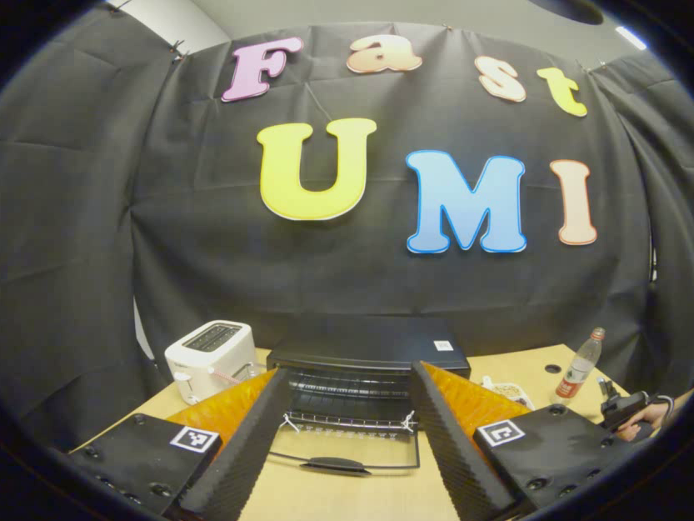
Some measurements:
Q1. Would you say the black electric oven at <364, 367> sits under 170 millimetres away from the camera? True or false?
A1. false

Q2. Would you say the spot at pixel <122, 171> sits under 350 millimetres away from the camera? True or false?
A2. false

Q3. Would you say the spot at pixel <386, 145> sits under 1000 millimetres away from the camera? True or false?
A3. true

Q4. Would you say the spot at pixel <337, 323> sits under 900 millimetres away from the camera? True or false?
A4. true

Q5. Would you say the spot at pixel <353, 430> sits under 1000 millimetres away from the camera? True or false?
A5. true

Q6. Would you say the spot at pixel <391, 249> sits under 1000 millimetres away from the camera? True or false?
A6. true

